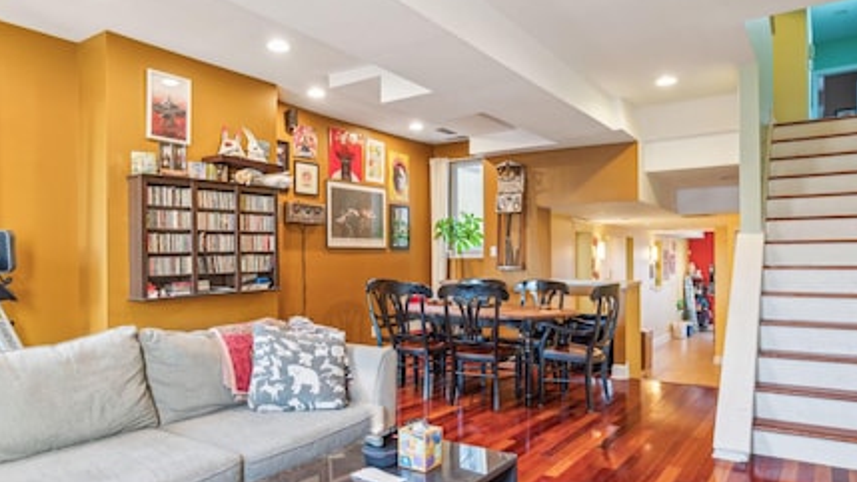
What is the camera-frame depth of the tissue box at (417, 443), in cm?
194.2
